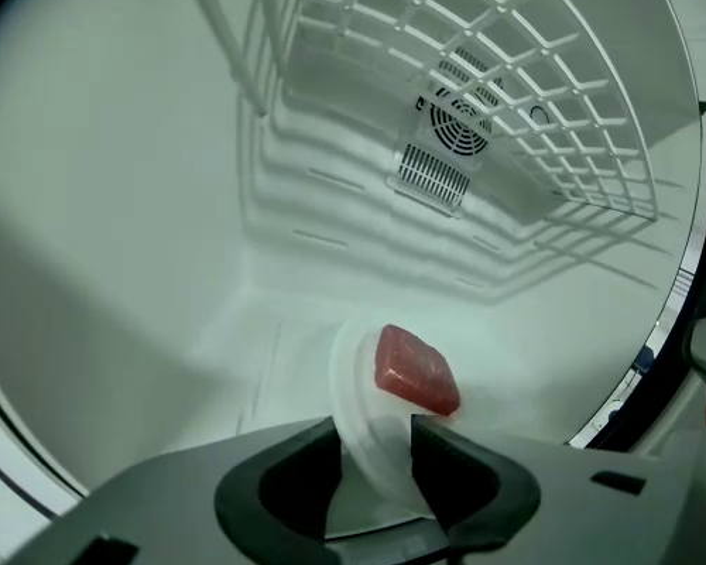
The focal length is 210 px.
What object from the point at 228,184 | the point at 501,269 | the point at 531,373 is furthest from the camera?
the point at 501,269

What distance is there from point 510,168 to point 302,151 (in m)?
0.241

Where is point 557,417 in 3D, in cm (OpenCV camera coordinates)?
(21.1, 13.6, 13.6)

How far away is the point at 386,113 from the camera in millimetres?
182

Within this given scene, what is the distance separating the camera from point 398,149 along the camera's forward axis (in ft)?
0.646

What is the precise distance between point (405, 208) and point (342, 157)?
3.21 inches

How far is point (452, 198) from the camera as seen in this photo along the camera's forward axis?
0.738 ft

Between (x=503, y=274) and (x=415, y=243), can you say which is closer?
(x=415, y=243)

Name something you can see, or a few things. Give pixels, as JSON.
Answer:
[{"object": "wire shelf", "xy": [496, 74]}, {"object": "plate", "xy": [355, 377]}, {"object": "fridge", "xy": [86, 229]}]

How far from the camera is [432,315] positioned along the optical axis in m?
0.269

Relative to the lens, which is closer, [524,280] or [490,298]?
[524,280]

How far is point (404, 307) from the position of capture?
0.845ft

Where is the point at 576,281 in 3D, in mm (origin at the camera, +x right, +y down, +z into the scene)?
(261, -10, 175)

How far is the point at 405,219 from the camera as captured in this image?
224mm

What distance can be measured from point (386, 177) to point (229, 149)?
0.141 metres

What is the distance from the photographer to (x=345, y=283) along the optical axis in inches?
9.14

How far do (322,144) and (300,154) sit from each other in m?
0.022

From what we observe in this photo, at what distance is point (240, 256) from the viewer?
191 mm
